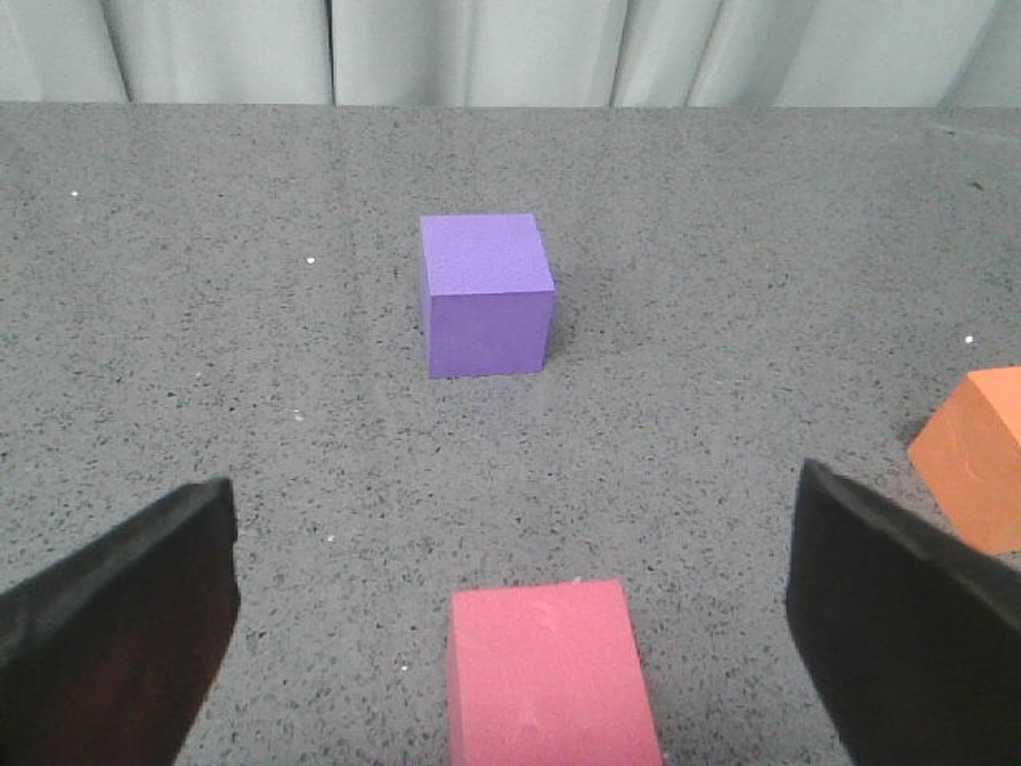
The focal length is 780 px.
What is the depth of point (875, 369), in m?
0.442
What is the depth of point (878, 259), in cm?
51.1
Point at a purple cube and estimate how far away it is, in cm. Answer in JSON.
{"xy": [487, 280], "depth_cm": 37.6}
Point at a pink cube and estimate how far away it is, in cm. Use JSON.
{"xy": [544, 671], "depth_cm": 25.2}
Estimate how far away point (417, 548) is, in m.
0.343
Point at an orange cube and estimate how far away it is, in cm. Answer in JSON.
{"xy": [965, 454], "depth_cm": 35.7}
